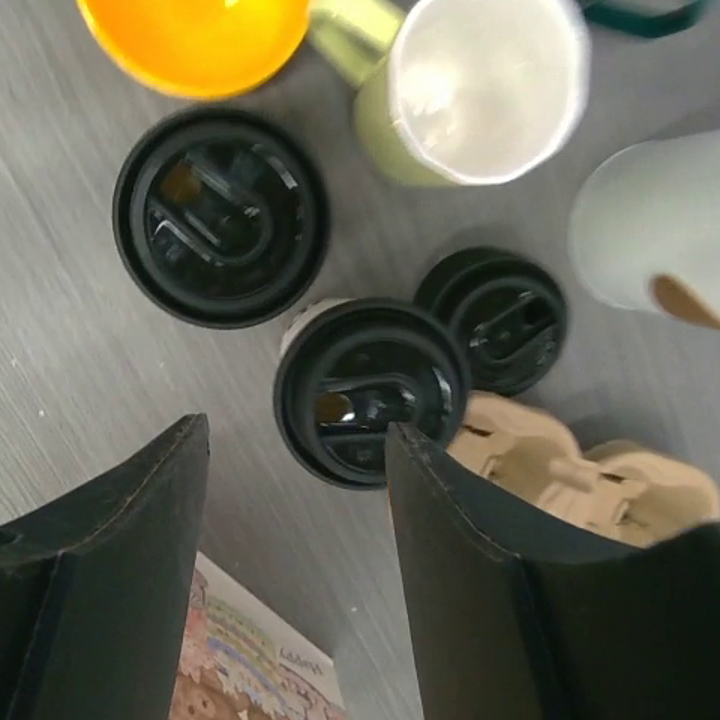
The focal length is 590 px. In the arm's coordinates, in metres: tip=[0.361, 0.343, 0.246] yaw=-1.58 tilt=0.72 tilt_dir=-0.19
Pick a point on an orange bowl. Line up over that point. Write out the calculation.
Orange bowl: at (188, 48)
Going straight down, the gripper lands at: (246, 329)
Error right in the picture ≈ -0.030 m
Error up in the picture ≈ 0.147 m
Picture right, in the arm's axes = (cos(yaw), sin(yaw)) = (cos(-1.58), sin(-1.58)) = (-0.009, -1.000)
Picture up, in the arm's axes = (-sin(yaw), cos(yaw)) = (1.000, -0.009)
Move = error right × picture right + error up × picture up = -0.030 × (-0.009, -1.000) + 0.147 × (1.000, -0.009) = (0.147, 0.029) m
New position = tip + move = (0.361, 0.343) + (0.147, 0.029) = (0.508, 0.372) m
Distance to move = √(0.147² + 0.029²) = 0.150 m
Lined up already (within 0.02 m)? 0.150 ≥ 0.02, so no
